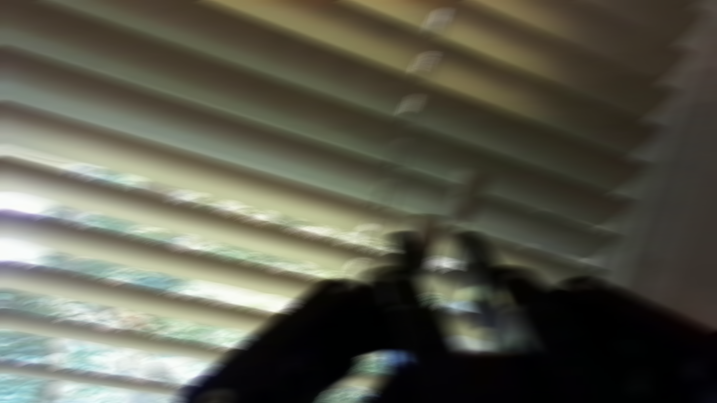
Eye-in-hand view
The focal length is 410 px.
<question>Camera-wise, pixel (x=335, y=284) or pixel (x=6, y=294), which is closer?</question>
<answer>Going with pixel (x=335, y=284).</answer>
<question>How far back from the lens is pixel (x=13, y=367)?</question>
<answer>Close to 17.1 cm.</answer>
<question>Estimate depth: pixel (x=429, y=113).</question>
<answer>19.0 cm.</answer>
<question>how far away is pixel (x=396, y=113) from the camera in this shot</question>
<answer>I'd say 18.7 cm.</answer>
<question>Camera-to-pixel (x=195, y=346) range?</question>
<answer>Roughly 18.7 cm.</answer>
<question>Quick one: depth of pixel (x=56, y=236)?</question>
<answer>About 16.7 cm.</answer>
